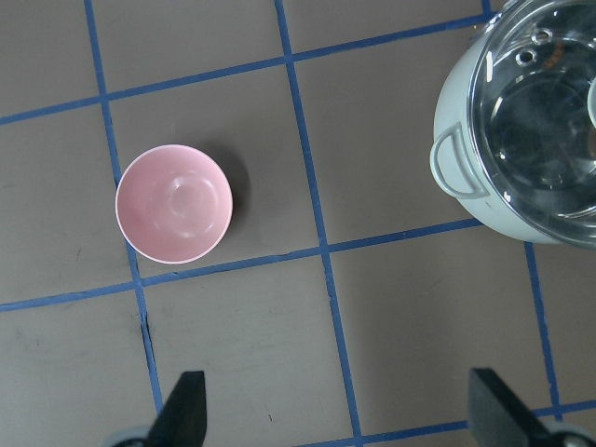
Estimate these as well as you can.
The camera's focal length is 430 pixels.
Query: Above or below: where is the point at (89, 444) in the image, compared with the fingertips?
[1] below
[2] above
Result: [1]
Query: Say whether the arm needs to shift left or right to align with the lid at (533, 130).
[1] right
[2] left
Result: [1]
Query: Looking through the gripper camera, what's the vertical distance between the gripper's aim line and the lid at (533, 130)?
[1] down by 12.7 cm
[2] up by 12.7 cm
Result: [2]
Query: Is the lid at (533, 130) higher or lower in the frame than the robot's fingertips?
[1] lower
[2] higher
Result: [2]
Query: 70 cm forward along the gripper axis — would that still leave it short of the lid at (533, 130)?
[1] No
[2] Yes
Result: [1]
